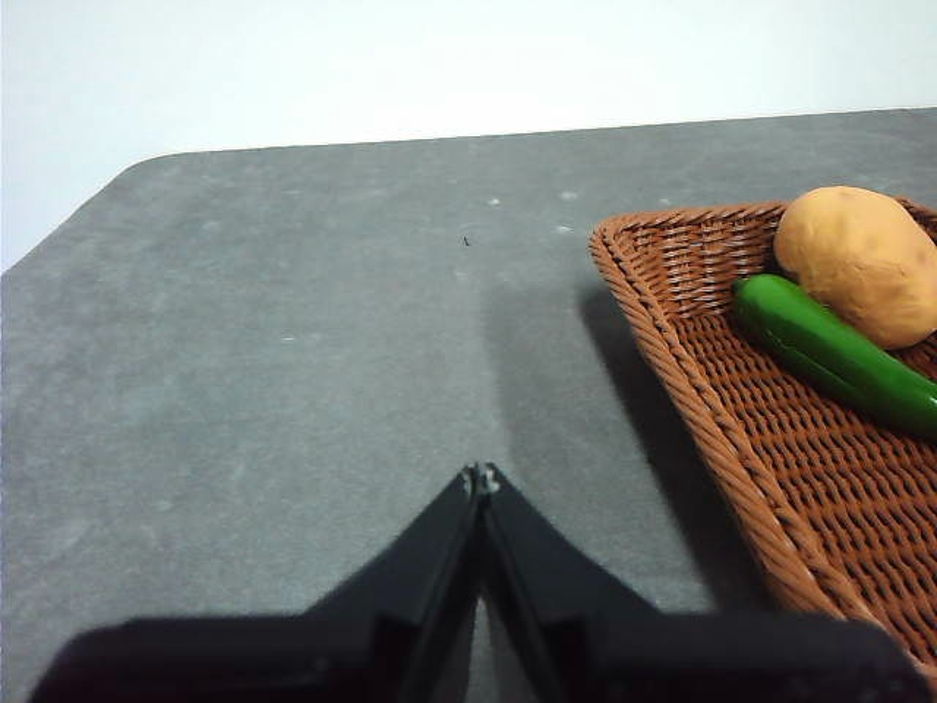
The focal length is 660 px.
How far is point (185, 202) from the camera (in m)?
0.605
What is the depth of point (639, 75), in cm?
73.0
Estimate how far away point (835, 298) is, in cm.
32.9
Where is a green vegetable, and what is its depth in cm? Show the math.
Position in the image: (835, 352)
Endpoints: (818, 388), (857, 332)
Size in pixels = √((857 − 818)² + (388 − 332)²) = 68 px
Actual size ≈ 3.1 cm
Depth = focal length × actual size ÷ size in pixels = 660 × 3.1 ÷ 68 = 30.1 cm
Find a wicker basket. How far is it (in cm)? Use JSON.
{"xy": [688, 366], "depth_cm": 25.1}
